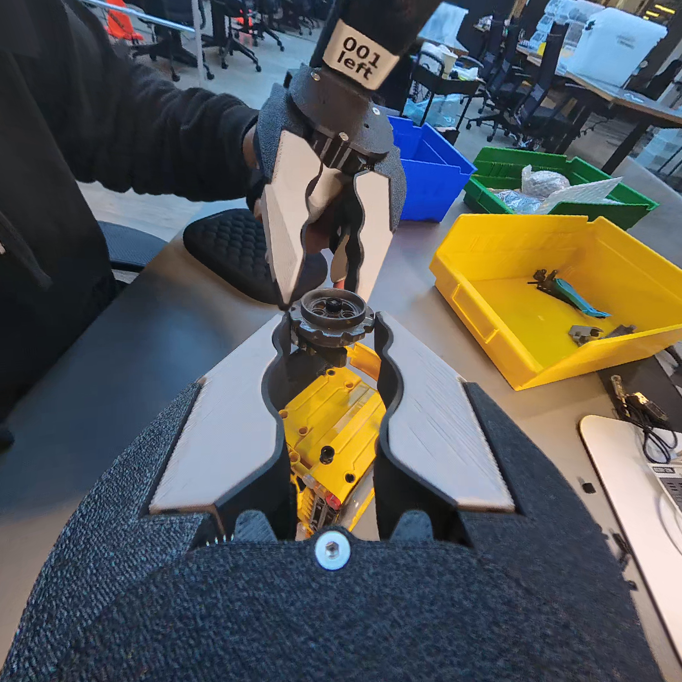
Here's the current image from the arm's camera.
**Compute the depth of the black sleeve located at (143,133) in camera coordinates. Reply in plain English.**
As far as I can tell, the black sleeve located at (143,133) is 1.0 ft from the camera.

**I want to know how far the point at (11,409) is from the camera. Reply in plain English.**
The range from the camera to the point at (11,409) is 0.8 ft.

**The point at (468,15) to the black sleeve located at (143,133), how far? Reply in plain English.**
The real-world distance between the point at (468,15) and the black sleeve located at (143,133) is approximately 22.8 ft.

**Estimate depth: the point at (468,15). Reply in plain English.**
The distance from the camera to the point at (468,15) is 16.2 ft.

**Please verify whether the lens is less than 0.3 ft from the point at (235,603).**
yes

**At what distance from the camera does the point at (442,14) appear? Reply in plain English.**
From where the picture was taken, the point at (442,14) is about 6.9 ft away.

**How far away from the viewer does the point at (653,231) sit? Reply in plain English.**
The depth of the point at (653,231) is 10.0 ft.

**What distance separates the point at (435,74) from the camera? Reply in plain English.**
The point at (435,74) has a depth from the camera of 5.8 ft.

